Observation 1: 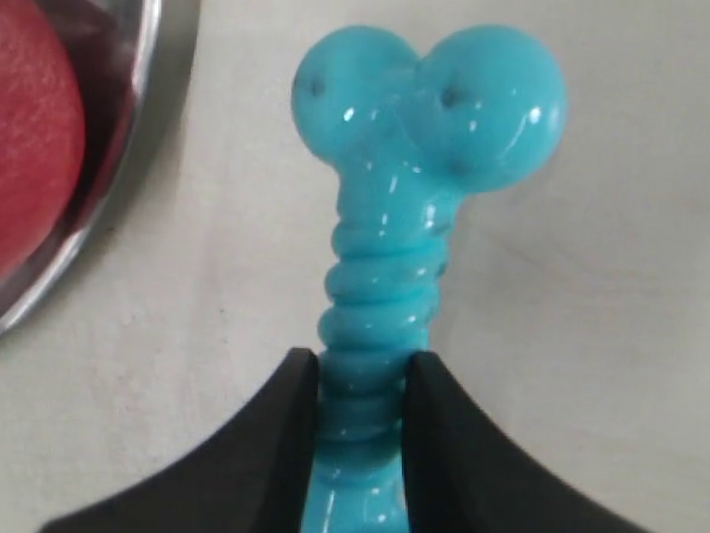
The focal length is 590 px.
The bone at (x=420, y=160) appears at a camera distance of 11.4 cm.
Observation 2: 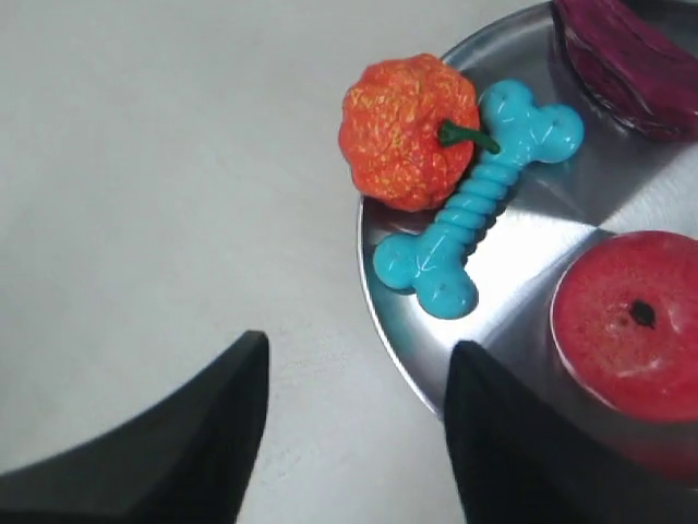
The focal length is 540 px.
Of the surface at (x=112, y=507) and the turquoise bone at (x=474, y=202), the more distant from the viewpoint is the turquoise bone at (x=474, y=202).
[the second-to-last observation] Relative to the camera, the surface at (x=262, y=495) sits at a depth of 6.7 cm.
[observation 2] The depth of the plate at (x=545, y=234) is 28.6 cm.
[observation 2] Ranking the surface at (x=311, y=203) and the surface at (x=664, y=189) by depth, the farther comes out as the surface at (x=311, y=203).
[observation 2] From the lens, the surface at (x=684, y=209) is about 27.4 cm away.
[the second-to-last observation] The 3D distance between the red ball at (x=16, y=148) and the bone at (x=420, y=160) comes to 8.4 cm.
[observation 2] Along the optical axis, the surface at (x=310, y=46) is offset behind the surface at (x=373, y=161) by 10.2 cm.
